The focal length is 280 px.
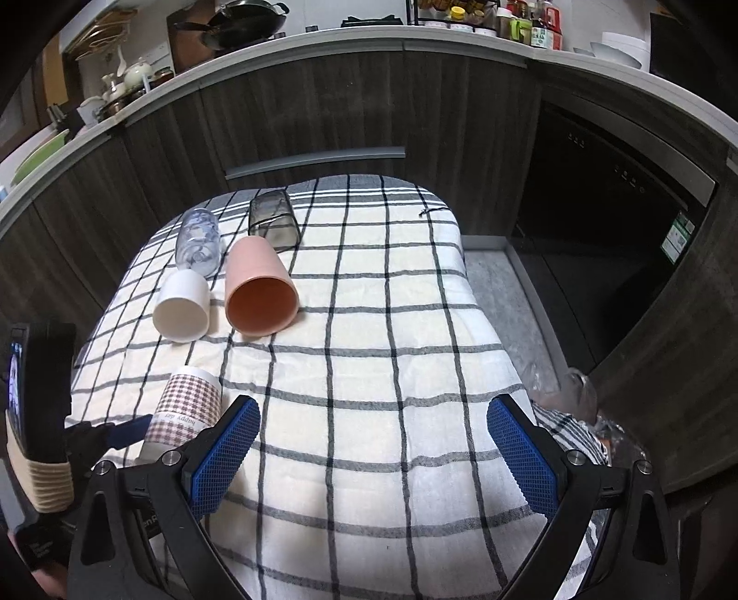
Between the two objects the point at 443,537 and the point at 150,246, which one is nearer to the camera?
the point at 443,537

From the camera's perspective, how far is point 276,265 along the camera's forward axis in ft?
0.85

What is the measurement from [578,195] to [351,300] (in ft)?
2.04

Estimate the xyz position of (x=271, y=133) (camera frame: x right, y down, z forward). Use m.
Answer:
(-0.300, -0.545, 0.673)

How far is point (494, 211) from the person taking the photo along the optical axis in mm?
894

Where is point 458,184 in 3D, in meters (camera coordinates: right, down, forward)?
(0.279, -0.433, 0.829)

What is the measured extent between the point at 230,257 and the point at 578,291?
2.384 ft

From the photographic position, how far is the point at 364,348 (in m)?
0.26

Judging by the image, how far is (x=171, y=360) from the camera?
261 mm

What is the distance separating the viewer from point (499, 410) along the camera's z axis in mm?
98

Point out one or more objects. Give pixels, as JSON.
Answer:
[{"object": "dishwasher", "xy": [614, 203]}]

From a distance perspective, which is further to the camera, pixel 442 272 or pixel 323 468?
pixel 442 272

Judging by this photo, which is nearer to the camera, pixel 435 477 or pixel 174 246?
pixel 435 477

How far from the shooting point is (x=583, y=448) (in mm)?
154

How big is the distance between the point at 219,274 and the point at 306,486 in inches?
11.63

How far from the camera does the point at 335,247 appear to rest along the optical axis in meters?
0.36

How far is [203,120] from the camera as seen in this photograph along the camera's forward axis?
1.949ft

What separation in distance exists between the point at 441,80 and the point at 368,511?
2.925 ft
